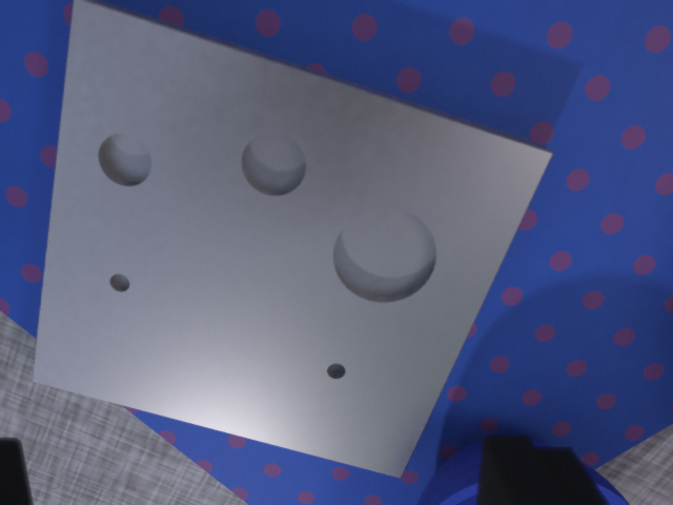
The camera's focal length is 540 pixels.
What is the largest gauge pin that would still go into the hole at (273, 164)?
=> 2cm.
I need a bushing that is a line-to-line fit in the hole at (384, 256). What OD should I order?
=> 3cm.
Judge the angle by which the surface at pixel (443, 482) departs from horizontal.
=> 74 degrees.
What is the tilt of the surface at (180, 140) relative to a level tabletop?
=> 0 degrees.
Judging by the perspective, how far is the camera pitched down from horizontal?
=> 67 degrees.
